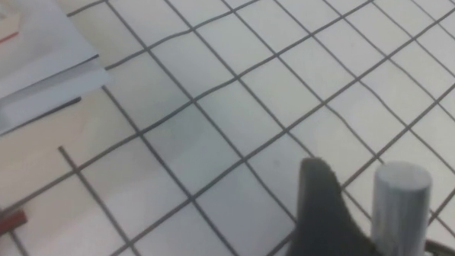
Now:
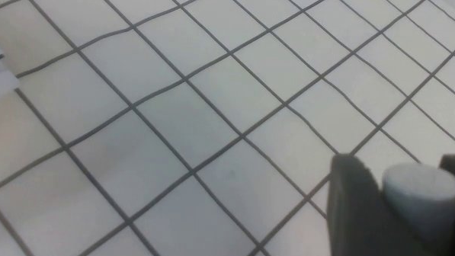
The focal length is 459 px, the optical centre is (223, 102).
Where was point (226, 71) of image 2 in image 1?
[273, 71]
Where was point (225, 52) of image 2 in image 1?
[271, 54]
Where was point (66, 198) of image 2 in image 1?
[143, 175]
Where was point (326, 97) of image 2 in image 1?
[361, 99]
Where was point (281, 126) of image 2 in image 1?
[320, 123]
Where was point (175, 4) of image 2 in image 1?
[229, 9]
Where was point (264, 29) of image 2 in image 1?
[307, 33]
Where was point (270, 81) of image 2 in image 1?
[311, 82]
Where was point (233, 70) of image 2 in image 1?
[279, 71]
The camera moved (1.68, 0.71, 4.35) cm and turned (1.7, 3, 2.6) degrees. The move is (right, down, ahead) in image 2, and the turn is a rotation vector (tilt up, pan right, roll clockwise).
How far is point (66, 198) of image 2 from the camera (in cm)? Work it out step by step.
Same point in image 1: (143, 175)
Lens distortion: small
Without the rotation = (143, 175) rotated by (-1.7, -3, -2.6) degrees = (121, 194)
Shift in x = 121 − 66 = 55 px
Pixels from centre = 121 − 223 = -102 px
Depth = (focal length × move right − pixels from centre × move ahead) / shift = (459 × 1.68 − (-102) × 4.35) / 55 = (771.12 − (-443.7)) / 55 = 1214.82 / 55 = 22.1 cm
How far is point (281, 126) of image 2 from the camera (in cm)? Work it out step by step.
Same point in image 1: (320, 123)
Lens distortion: small
Without the rotation = (320, 123) rotated by (-1.7, -3, -2.6) degrees = (296, 133)
Shift in x = 296 − 281 = 15 px
Pixels from centre = 296 − 223 = 73 px
Depth = (focal length × move right − pixels from centre × move ahead) / shift = (459 × 1.68 − 73 × 4.35) / 15 = (771.12 − 317.55) / 15 = 453.57 / 15 = 30.2 cm
